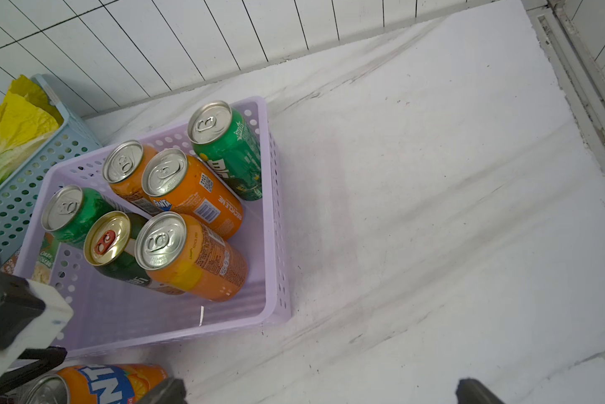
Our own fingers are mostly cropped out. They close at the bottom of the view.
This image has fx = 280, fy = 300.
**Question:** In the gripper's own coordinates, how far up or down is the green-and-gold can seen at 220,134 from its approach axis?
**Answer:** 4.3 cm up

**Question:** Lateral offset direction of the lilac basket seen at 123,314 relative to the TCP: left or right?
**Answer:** left

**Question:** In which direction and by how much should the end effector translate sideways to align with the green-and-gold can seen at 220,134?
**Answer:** 10.6 cm to the left

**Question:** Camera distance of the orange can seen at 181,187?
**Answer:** roughly 28.4 cm

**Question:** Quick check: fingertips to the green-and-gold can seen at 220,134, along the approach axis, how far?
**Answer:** roughly 24.0 cm

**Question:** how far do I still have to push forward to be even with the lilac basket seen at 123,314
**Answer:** roughly 22.9 cm

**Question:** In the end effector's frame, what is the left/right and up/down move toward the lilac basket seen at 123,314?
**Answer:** 26.9 cm to the left, then 17.3 cm down

